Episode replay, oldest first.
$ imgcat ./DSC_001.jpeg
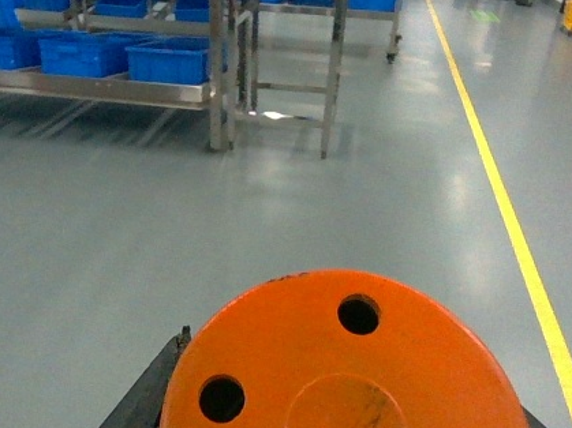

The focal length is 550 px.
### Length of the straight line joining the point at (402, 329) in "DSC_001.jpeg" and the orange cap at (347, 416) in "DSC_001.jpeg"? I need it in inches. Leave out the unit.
0.5

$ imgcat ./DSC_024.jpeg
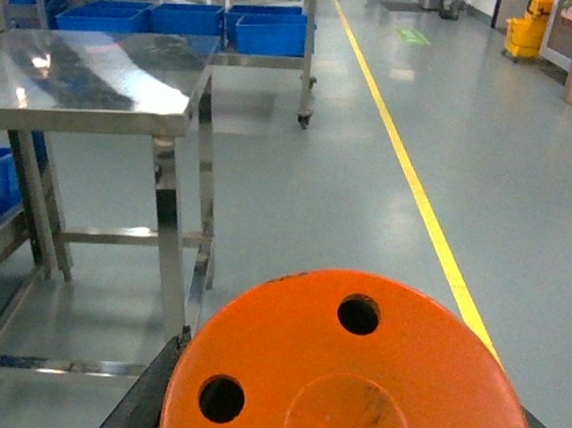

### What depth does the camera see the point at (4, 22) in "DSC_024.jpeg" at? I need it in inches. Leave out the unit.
52.8

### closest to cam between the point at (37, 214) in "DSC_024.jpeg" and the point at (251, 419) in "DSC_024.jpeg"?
point at (251, 419) in "DSC_024.jpeg"

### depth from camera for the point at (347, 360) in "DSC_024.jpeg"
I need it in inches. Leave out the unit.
2.7

